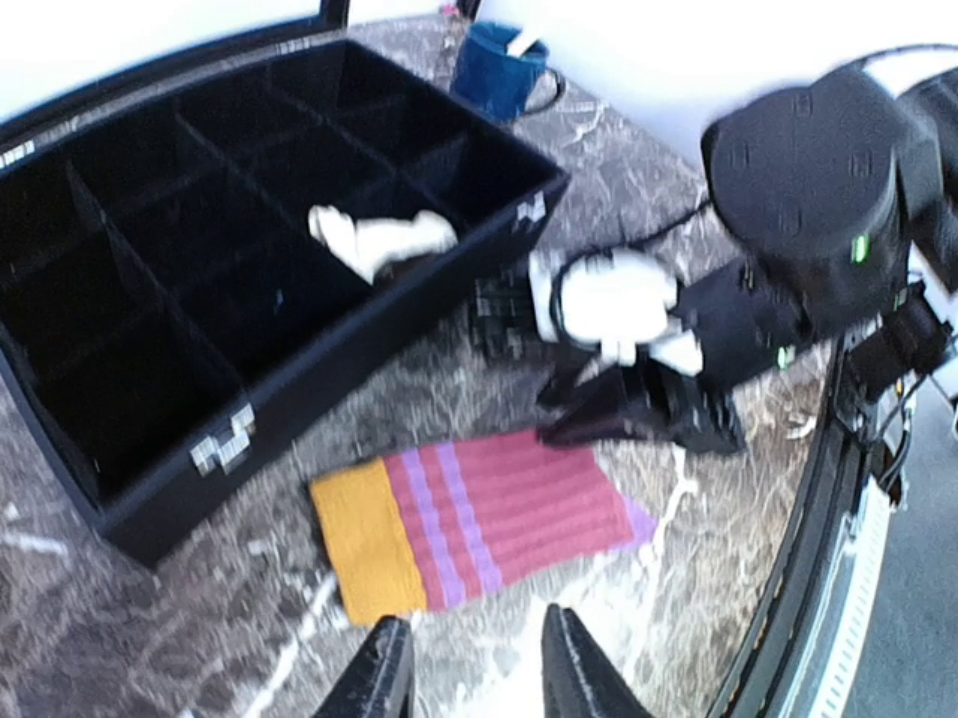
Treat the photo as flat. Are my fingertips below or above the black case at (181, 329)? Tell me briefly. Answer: In the photo, the fingertips are below the black case at (181, 329).
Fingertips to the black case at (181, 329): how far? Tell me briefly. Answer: 203 millimeters, roughly.
